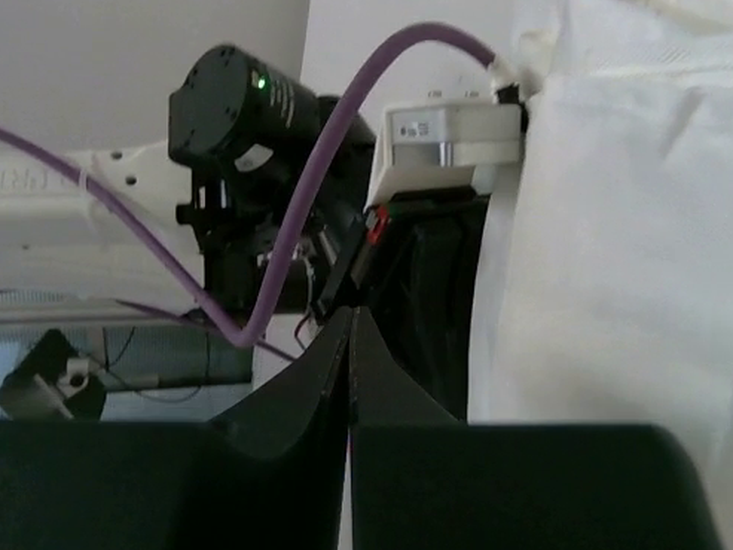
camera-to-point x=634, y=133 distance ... 15.4 cm.
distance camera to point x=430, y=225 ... 26.8 cm.
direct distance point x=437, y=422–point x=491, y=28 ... 28.1 cm.
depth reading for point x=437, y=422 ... 8.5 cm.
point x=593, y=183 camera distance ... 16.5 cm.
